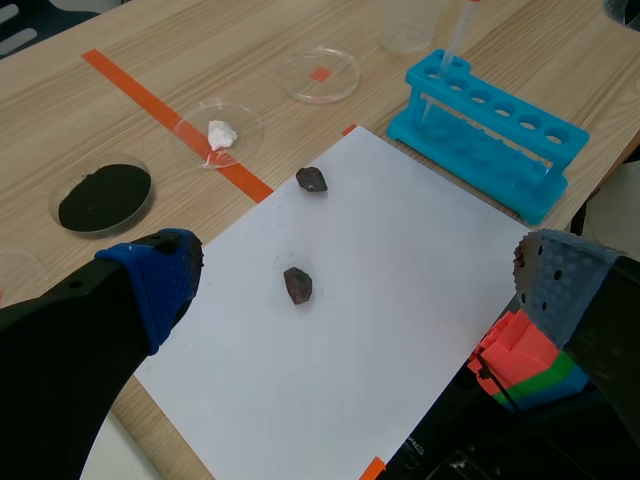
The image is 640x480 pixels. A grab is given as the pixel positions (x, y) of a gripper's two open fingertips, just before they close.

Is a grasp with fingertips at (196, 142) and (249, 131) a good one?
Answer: Yes

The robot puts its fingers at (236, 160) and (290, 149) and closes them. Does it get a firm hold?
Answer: No

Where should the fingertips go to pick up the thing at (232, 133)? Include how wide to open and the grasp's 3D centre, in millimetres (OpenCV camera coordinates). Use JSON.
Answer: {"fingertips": [[200, 141], [247, 133]], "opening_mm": 47, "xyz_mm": [-98, -108, 386]}

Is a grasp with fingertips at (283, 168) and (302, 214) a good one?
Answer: No

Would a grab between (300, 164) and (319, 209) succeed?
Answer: Yes

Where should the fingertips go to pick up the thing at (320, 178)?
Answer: [[297, 198], [325, 172]]

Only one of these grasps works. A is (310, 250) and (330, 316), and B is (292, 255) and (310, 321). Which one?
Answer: B

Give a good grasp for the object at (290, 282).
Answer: [[273, 294], [325, 280]]

